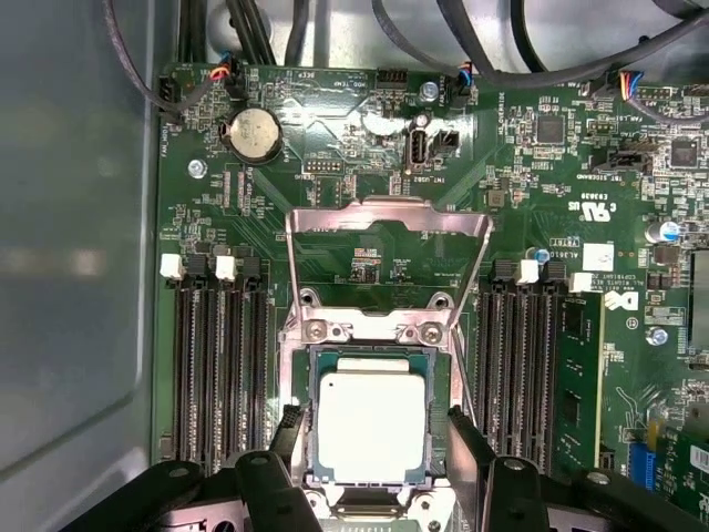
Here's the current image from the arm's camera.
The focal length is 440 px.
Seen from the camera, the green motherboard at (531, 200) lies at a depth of 0.185 meters.
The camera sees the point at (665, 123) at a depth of 0.175 meters.
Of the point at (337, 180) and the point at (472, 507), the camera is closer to the point at (472, 507).
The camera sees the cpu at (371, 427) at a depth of 0.177 meters.
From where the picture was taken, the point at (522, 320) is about 0.182 meters away.
